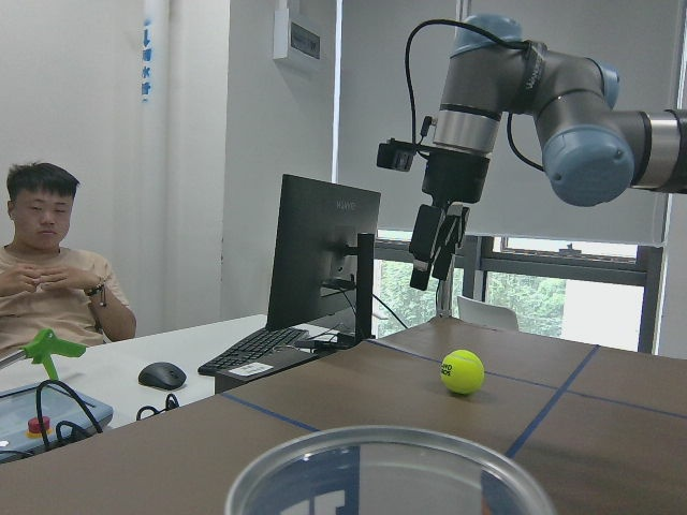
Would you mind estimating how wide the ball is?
6.8 centimetres.
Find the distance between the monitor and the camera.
113.1 centimetres.
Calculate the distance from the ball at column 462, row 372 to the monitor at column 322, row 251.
46.9 centimetres.
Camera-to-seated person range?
157.9 centimetres.
